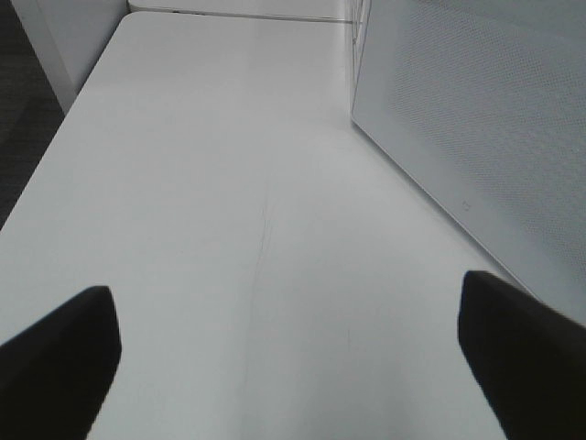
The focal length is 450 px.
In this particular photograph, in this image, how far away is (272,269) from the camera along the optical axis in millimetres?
417

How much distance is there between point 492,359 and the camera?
0.348 ft

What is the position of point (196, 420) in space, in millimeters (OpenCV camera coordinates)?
(-69, 161, 334)

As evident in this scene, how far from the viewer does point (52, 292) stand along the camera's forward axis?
0.397 m

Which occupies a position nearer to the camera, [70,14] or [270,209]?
[270,209]

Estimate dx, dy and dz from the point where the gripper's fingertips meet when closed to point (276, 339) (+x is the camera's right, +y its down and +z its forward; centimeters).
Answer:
(-1.2, 8.4, 25.4)

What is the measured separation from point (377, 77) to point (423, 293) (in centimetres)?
22.5

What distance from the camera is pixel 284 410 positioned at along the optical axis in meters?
0.339

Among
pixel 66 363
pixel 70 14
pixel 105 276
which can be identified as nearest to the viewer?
pixel 66 363

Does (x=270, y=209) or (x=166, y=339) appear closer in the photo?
(x=166, y=339)

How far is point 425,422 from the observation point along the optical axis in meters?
0.336

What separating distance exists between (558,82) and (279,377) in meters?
0.290

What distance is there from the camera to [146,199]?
468mm

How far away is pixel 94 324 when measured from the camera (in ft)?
0.350

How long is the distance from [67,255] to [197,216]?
123mm

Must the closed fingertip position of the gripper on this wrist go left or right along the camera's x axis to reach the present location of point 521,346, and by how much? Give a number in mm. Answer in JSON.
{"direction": "right", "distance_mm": 47}

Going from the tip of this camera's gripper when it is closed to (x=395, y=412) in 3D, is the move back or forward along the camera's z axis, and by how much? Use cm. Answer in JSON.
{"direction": "forward", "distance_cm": 21.9}

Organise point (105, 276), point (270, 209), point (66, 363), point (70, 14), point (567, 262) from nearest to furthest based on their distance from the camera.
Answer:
1. point (66, 363)
2. point (567, 262)
3. point (105, 276)
4. point (270, 209)
5. point (70, 14)

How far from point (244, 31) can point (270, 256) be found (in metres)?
0.399

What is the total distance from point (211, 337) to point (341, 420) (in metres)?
0.120

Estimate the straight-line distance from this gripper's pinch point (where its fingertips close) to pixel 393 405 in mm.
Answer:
265

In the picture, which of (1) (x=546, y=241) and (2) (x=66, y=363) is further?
(1) (x=546, y=241)

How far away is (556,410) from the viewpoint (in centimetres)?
8.3

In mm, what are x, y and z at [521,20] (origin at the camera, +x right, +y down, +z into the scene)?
(156, -121, 309)

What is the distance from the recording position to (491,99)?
1.167 ft

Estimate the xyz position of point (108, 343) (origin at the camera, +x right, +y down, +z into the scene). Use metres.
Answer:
(-0.046, 0.036, 0.114)

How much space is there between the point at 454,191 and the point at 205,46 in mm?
412
